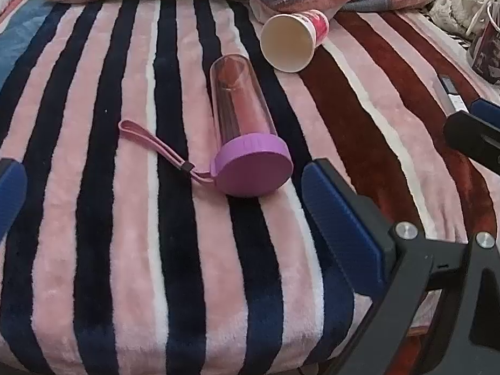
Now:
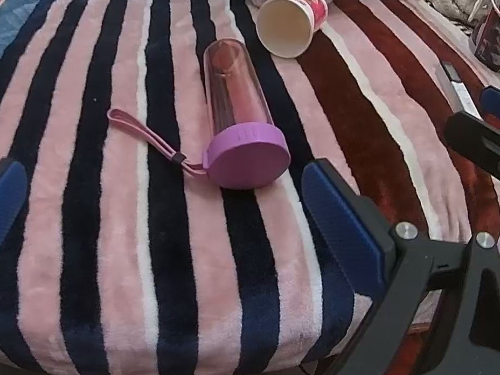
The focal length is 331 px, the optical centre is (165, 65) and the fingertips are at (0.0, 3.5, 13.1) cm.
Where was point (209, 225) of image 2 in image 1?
[216, 231]
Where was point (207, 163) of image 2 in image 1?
[214, 172]
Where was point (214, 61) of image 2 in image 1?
[220, 76]
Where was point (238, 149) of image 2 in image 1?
[244, 158]
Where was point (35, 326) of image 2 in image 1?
[48, 328]
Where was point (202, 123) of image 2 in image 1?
[209, 136]
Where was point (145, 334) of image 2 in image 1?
[155, 334]
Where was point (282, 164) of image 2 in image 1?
[285, 172]
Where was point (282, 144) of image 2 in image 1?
[285, 154]
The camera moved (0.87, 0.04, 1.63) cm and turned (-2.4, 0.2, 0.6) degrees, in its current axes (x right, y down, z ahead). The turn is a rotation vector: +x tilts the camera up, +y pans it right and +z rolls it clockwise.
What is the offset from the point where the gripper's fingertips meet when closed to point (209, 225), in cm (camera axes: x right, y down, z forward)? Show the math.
Match in image 1: (216, 231)
Lens distortion: too large to triangulate
Estimated depth: about 25.5 cm
Right of the camera: about 3.7 cm
Down from the camera: about 13.5 cm
Offset = (right, down, depth) - fingertips = (3.7, 13.5, 25.5) - (0.0, 3.5, 13.1) = (3.7, 10.0, 12.4) cm
Between the fingers? no
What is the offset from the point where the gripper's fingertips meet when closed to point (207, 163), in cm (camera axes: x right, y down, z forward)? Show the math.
Match in image 1: (214, 172)
Lens distortion: small
Corrected for the turn = (214, 172) rotated by (2.4, -0.2, -0.6) degrees = (213, 156)
Parallax in y = 156 - 163 = -7 px, too small to triangulate
Estimated depth: about 27.0 cm
Right of the camera: about 3.5 cm
Down from the camera: about 8.3 cm
Offset = (right, down, depth) - fingertips = (3.5, 8.3, 27.0) - (0.0, 3.5, 13.1) = (3.5, 4.8, 13.9) cm
Between the fingers? no
